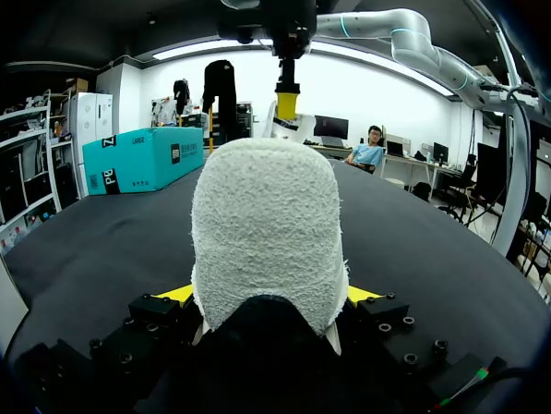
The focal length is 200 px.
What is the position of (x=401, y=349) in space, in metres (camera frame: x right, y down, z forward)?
(0.040, 0.044, 0.039)

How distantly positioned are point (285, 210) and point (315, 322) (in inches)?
1.80

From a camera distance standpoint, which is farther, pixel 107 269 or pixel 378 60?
pixel 378 60

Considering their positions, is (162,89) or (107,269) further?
(162,89)

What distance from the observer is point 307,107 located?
2.938m

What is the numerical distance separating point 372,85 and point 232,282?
3978mm

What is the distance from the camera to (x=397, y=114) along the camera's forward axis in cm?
294.0

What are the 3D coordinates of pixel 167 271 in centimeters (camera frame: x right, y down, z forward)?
(-10.4, 6.2, 16.1)

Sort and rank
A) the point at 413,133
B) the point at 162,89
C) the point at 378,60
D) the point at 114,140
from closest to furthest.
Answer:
1. the point at 114,140
2. the point at 378,60
3. the point at 162,89
4. the point at 413,133

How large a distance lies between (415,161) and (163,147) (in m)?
3.668

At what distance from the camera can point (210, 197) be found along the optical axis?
6.5 centimetres

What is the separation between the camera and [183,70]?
102.85 inches

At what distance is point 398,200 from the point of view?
1.298ft

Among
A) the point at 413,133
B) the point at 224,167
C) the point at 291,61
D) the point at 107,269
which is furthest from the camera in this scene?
the point at 413,133

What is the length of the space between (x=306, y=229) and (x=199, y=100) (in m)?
3.578

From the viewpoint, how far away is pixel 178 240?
0.708ft

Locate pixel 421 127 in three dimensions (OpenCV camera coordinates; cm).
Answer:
(307.7, -169.5, 299.7)

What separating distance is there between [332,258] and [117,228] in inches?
12.12

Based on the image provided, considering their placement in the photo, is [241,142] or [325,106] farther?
[325,106]

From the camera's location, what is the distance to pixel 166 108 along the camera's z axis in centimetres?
282.7

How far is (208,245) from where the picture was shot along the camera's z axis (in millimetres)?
66

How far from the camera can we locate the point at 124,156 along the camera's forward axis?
363mm

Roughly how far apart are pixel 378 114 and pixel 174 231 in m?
3.839
